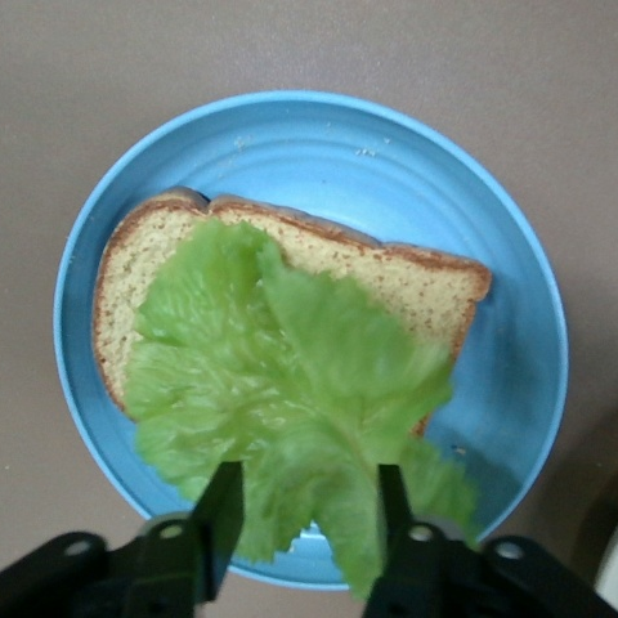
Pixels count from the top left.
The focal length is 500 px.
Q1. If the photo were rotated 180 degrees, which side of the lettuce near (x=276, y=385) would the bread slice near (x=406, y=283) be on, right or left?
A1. left

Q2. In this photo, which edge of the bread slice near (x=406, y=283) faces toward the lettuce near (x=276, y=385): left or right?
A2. left

